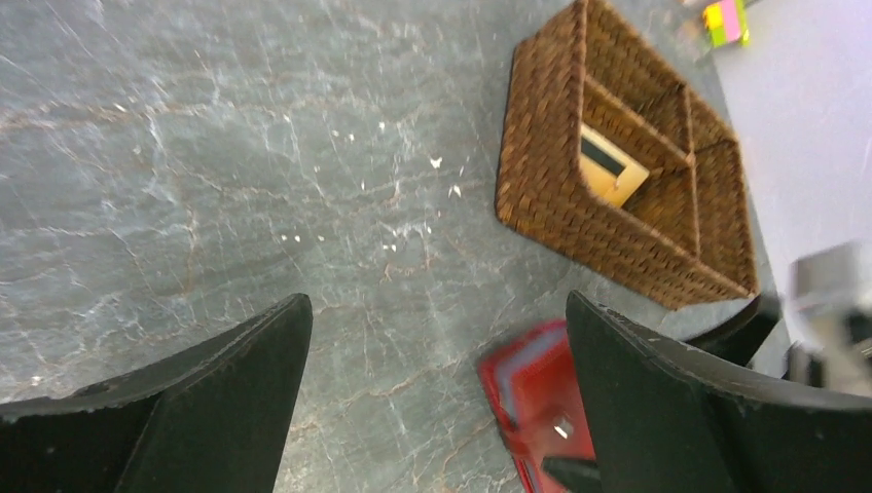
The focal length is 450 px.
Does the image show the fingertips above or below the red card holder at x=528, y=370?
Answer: above
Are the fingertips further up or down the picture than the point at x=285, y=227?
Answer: down
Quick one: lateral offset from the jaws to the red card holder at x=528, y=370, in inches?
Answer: right by 2.1in
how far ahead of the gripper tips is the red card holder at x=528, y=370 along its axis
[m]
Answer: 0.034m
